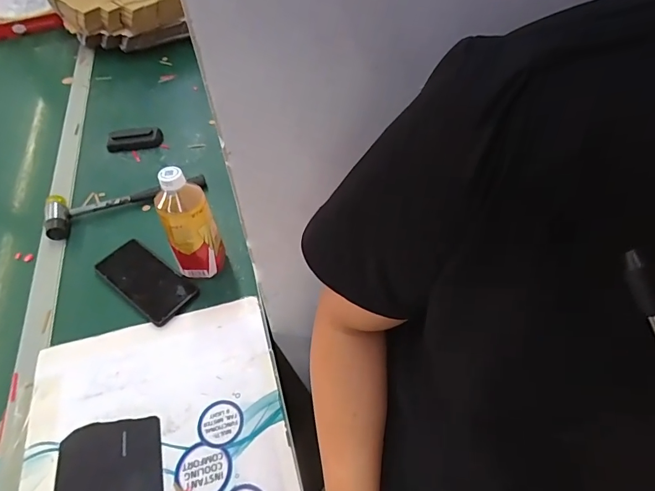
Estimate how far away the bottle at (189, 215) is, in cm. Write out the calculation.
Edges: (168, 166), (210, 278)
Real size across the view ≈ 17.1 cm
Size in the image = √((210 − 168)² + (278 − 166)²) = 120 px
Focal length ≈ 410 px
Distance = focal length × real size ÷ size in the image = 410 × 17.1 ÷ 120 = 58.4 cm
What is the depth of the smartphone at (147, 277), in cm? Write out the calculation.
Edges: (112, 251), (180, 311)
Real size across the view ≈ 13.9 cm
Size in the image = √((180 − 112)² + (311 − 251)²) = 91 px
Distance = focal length × real size ÷ size in the image = 410 × 13.9 ÷ 91 = 62.6 cm
